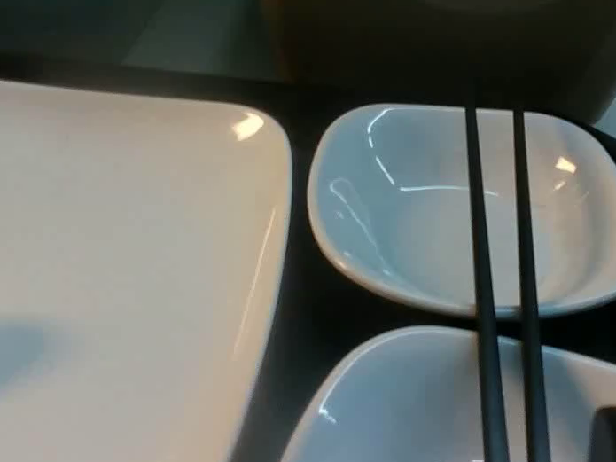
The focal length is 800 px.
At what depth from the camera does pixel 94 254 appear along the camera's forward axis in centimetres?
30.9

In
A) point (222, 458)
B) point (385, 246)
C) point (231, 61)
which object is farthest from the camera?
point (231, 61)

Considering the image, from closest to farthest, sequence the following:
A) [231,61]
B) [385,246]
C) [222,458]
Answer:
1. [222,458]
2. [385,246]
3. [231,61]

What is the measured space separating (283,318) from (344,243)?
0.113 feet

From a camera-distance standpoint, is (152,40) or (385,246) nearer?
(385,246)

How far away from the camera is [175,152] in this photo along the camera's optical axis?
1.154 feet

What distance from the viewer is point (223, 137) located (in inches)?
13.89

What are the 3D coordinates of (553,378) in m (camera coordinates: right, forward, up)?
(0.076, 0.241, -0.046)

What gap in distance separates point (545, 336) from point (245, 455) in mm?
112

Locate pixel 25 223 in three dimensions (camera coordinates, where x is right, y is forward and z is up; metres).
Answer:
(-0.105, 0.321, 0.003)

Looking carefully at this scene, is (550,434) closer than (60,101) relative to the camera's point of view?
Yes

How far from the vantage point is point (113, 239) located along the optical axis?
12.41 inches

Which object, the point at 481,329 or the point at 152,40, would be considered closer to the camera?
the point at 481,329

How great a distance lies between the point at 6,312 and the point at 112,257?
0.131 feet

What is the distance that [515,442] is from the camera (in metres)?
0.245

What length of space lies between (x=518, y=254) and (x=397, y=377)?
7.3cm

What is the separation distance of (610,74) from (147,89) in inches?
8.45

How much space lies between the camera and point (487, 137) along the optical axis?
34.5 centimetres

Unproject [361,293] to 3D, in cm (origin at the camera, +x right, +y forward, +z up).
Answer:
(1.9, 29.6, -2.3)

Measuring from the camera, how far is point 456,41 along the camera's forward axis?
36.4cm

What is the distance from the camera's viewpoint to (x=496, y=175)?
343mm

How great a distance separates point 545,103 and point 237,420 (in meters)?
0.233

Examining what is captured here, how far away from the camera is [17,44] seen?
1.377 feet
